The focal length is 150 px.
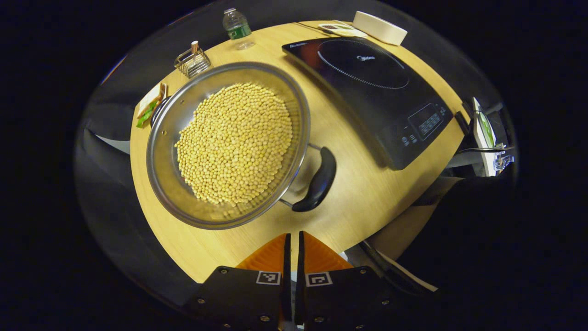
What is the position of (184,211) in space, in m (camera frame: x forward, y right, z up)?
(0.142, -0.139, -0.062)

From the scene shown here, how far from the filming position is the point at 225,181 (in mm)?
182

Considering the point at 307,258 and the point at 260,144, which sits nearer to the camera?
the point at 307,258

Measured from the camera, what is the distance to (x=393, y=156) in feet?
0.448

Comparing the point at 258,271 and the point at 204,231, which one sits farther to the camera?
the point at 204,231

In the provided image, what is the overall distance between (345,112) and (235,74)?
0.599 ft

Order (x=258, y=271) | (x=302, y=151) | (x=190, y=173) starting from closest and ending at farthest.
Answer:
(x=258, y=271)
(x=302, y=151)
(x=190, y=173)

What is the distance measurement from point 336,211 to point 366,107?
0.504ft

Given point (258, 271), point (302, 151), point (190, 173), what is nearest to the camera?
point (258, 271)

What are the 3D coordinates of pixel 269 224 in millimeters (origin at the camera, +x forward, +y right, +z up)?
(186, -32, -87)

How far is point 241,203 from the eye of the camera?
17.4 centimetres

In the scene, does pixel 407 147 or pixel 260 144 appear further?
pixel 260 144

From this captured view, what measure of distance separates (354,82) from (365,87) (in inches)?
0.66

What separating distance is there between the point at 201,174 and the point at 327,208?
0.602ft

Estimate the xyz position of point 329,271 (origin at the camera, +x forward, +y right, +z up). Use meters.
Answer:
(0.064, 0.021, -0.070)

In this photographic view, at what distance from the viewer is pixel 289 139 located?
0.603 ft

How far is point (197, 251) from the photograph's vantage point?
0.191 metres

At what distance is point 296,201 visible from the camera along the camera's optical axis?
0.189m

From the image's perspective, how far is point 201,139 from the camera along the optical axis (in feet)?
0.617

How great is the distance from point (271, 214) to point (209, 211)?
0.082 m

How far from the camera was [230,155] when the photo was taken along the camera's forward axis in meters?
0.185

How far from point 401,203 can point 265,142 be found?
0.727 ft

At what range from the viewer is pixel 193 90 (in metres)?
0.171
